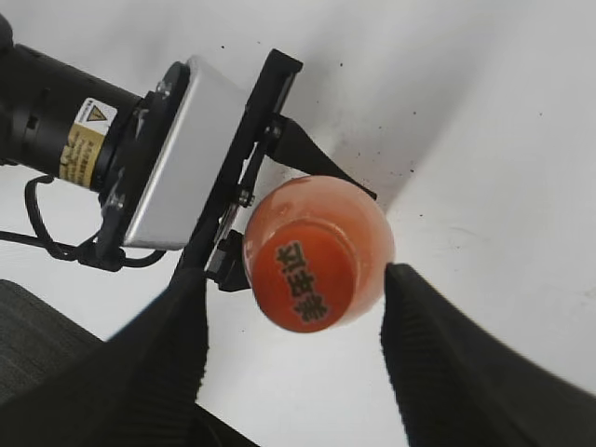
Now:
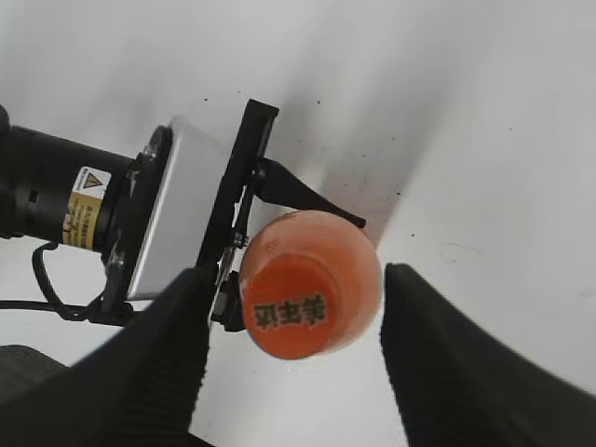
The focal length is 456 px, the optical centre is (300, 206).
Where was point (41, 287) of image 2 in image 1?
[32, 221]
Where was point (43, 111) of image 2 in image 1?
[50, 37]
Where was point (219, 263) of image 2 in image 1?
[220, 219]
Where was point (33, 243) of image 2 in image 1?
[28, 174]
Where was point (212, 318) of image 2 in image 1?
[207, 277]
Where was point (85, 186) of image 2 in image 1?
[88, 119]
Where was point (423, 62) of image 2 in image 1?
[457, 35]
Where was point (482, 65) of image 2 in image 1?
[520, 46]
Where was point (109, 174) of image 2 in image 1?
[115, 110]
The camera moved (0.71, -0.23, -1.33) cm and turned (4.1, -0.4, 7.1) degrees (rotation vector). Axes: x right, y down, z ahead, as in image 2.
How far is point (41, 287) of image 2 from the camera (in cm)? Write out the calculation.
Match in image 1: (32, 221)
Lens distortion: small
Corrected for the turn = (32, 221) rotated by (-4.1, 0.4, -7.1) degrees = (40, 287)
Shift in x = 40 - 41 = -1 px, too small to triangulate
Depth by eye ≈ 29.2 cm
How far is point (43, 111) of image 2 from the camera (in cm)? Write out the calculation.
Match in image 1: (50, 37)
Lens distortion: small
Corrected for the turn = (50, 37) rotated by (-4.1, 0.4, -7.1) degrees = (43, 105)
Shift in y = 105 - 111 = -6 px, too small to triangulate
Depth by eye ≈ 42.3 cm
